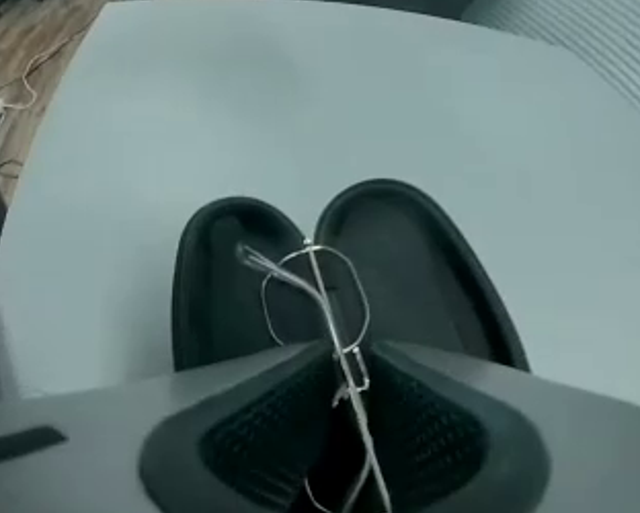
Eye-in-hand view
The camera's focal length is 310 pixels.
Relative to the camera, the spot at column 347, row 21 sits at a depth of 323 millimeters.
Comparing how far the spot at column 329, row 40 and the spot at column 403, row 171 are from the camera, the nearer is the spot at column 403, row 171.
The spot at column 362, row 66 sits 275 millimeters from the camera.
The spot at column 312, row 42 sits 283 millimeters from the camera.
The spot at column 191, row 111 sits 209 millimeters from the camera.
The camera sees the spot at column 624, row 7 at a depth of 345 millimeters.
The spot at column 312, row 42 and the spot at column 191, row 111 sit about 169 millimeters from each other.
